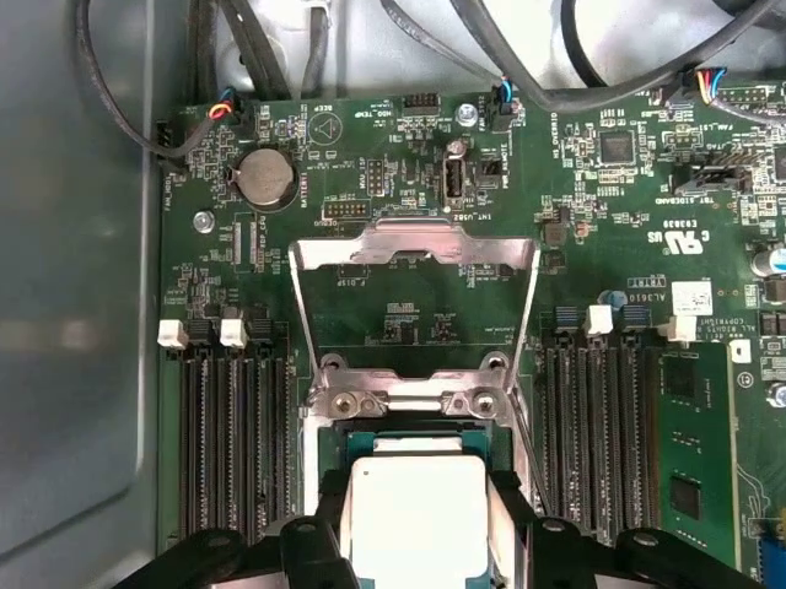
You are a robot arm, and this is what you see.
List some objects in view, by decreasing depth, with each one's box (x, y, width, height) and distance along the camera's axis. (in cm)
1. black cable: [301, 7, 28, 92]; 18.9 cm
2. black cable: [221, 0, 70, 99]; 18.8 cm
3. black cable: [379, 0, 121, 83]; 18.5 cm
4. black cable: [560, 0, 48, 88]; 17.4 cm
5. silver screw: [193, 211, 22, 23]; 17.3 cm
6. silver screw: [456, 103, 23, 25]; 17.0 cm
7. black memory slot: [178, 358, 20, 182]; 16.8 cm
8. black memory slot: [540, 347, 22, 160]; 16.1 cm
9. black memory slot: [576, 345, 16, 186]; 16.1 cm
10. black memory slot: [558, 336, 23, 186]; 16.0 cm
11. black memory slot: [587, 339, 23, 203]; 15.9 cm
12. black cable: [451, 0, 329, 113]; 15.9 cm
13. black memory slot: [619, 335, 25, 194]; 15.9 cm
14. black memory slot: [605, 335, 20, 204]; 15.9 cm
15. silver screw: [768, 383, 18, 26]; 15.8 cm
16. silver capacitor: [752, 248, 34, 29]; 15.6 cm
17. green motherboard: [160, 91, 626, 487]; 15.5 cm
18. silver screw: [634, 533, 24, 14]; 10.4 cm

